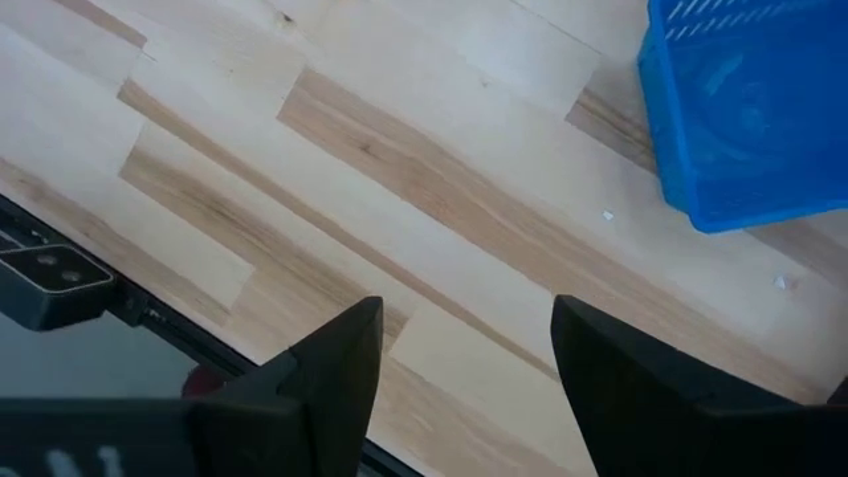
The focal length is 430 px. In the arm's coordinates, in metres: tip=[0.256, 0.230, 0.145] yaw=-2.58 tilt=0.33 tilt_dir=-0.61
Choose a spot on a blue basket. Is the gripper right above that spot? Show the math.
Blue basket: pixel (743, 58)
Where the gripper would land: (479, 255)
Error right in the picture ≈ 0.149 m
Error up in the picture ≈ 0.115 m
Picture right, in the arm's axes = (cos(yaw), sin(yaw)) = (cos(-2.58), sin(-2.58)) = (-0.846, -0.533)
Picture up, in the arm's axes = (-sin(yaw), cos(yaw)) = (0.533, -0.846)
Move = error right × picture right + error up × picture up = 0.149 × (-0.846, -0.533) + 0.115 × (0.533, -0.846) = (-0.065, -0.177) m
Target = tip + move = (0.256, 0.230) + (-0.065, -0.177) = (0.191, 0.053) m
Length of the move = √((-0.065)² + (-0.177)²) = 0.189 m
Lined up (within 0.02 m)? 0.189 ≥ 0.02, so no
